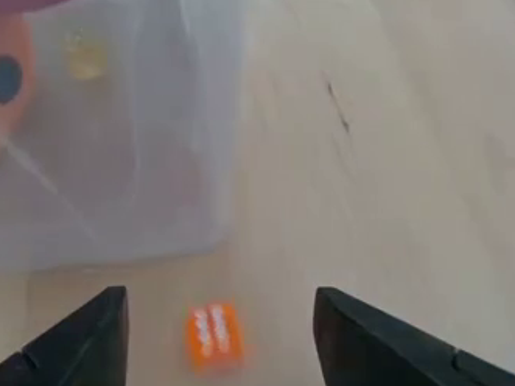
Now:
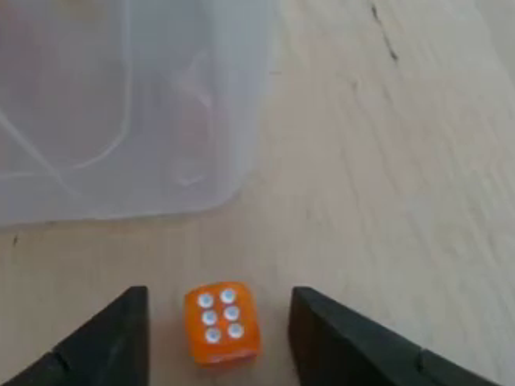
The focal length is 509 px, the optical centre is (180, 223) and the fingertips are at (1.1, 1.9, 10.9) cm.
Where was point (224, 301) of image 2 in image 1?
[215, 317]
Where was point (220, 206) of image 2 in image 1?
[211, 247]
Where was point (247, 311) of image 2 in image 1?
[232, 327]
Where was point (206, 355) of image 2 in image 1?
[202, 364]
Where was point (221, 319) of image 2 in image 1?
[213, 333]
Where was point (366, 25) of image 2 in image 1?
[324, 99]
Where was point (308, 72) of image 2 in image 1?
[280, 139]
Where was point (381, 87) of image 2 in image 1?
[336, 151]
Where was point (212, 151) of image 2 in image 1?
[205, 204]
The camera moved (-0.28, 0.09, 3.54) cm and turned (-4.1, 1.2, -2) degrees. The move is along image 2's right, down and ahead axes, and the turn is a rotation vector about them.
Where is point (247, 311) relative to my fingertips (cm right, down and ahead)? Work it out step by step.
Match in image 1: (232, 327)
Lens distortion: small
Corrected for the turn = (232, 327) rotated by (4.1, -1.2, 2) degrees = (218, 291)
Disparity in x = 218 - 247 = -29 px
Pixels from centre = 218 - 180 = 38 px
Depth = (focal length · move right - pixels from centre · move ahead) / disparity = (509 · (-0.28) - 38 · 3.54) / (-29) = (-142.52 - 134.52) / (-29) = -277.04 / (-29) = 9.6 cm
Right of the camera = (x - centre x) · depth / focal length = (247 - 180) · 9.6 / 509 = 1.3 cm
Down from the camera = (y - centre y) · depth / focal length = (311 - 223) · 9.6 / 509 = 1.7 cm
Offset = (right, down, depth) - fingertips = (1.3, 1.7, 9.6) - (1.1, 1.9, 10.9) = (0.2, -0.2, -1.3) cm
If I closed now, would that point be between the fingertips? yes
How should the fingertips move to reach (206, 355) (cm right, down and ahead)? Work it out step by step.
Match in image 1: (202, 364)
Lens distortion: small
Corrected for the turn = (202, 364) rotated by (4.1, -1.2, 2) degrees = (187, 326)
Disparity in y = 326 - 355 = -29 px
Pixels from centre = 326 - 223 = 103 px
Depth = (focal length · move down - pixels from centre · move ahead) / disparity = (509 · 0.09 - 103 · 3.54) / (-29) = (45.81 - 364.62) / (-29) = -318.81 / (-29) = 11.0 cm
Right of the camera = (x - centre x) · depth / focal length = (206 - 180) · 11.0 / 509 = 0.6 cm
Down from the camera = (y - centre y) · depth / focal length = (355 - 223) · 11.0 / 509 = 2.9 cm
Offset = (right, down, depth) - fingertips = (0.6, 2.9, 11.0) - (1.1, 1.9, 10.9) = (-0.5, 1.0, 0.1) cm
If I closed now, would that point be between the fingertips? yes
